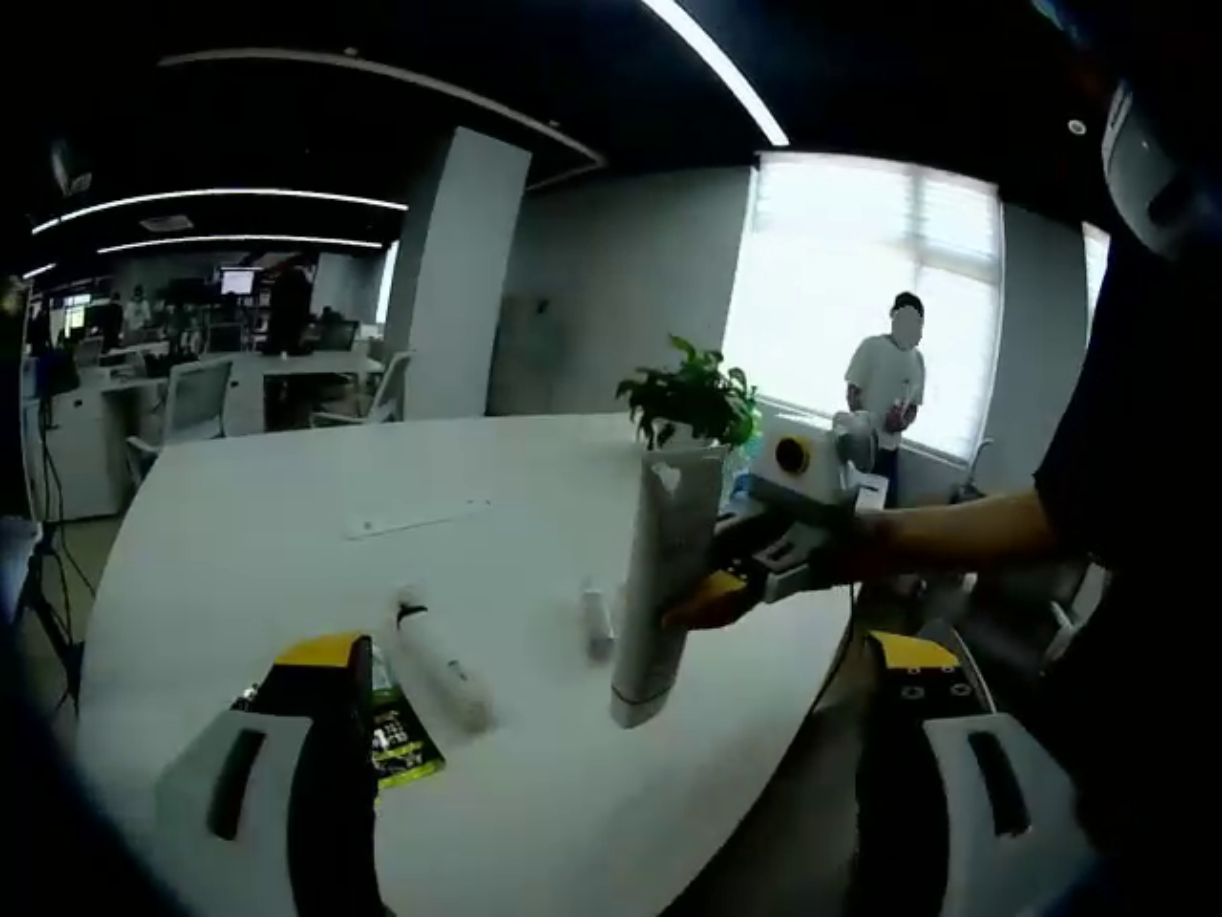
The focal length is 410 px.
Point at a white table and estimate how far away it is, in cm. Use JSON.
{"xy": [287, 556], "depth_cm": 39.3}
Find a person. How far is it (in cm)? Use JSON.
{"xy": [886, 383], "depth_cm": 171.5}
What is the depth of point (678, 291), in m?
2.77
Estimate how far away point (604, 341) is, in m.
3.23
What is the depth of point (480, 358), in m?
3.04
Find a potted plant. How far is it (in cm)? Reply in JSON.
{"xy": [694, 390], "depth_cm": 105.7}
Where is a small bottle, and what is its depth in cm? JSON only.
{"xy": [596, 614], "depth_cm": 42.0}
